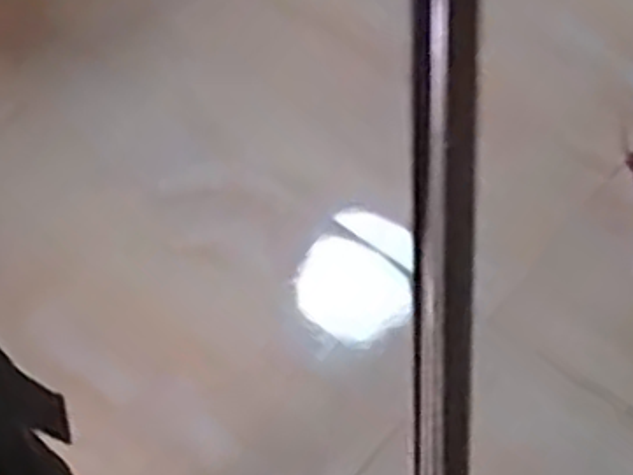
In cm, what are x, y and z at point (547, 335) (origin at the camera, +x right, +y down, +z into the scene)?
(30.0, 12.8, 134.0)

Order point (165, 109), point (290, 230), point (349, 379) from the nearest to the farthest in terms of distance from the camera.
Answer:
point (349, 379), point (290, 230), point (165, 109)

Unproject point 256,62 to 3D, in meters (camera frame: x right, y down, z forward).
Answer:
(-0.092, -0.277, 1.704)

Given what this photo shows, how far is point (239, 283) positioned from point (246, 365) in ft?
0.430

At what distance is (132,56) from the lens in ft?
5.839

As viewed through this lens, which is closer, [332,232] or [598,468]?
[598,468]

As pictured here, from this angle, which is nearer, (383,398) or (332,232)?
(383,398)

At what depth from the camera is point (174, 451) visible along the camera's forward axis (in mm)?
1352

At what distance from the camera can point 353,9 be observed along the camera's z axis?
1657mm

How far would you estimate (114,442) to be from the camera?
1.369 m

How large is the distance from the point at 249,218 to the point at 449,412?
118.1 cm

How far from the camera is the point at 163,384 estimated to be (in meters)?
1.421

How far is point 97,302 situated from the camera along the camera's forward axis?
4.973 ft

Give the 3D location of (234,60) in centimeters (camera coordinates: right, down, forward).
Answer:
(-12.9, -28.3, 172.7)

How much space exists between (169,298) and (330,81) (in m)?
0.408

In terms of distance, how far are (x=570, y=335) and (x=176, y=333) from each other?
1.759ft

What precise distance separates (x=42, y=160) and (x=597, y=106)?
84.2 centimetres

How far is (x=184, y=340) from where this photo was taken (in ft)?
4.796

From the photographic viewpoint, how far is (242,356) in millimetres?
1431

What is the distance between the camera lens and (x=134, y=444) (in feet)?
4.483

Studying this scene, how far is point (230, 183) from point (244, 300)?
0.679 ft

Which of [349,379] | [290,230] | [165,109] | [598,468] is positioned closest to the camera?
[598,468]
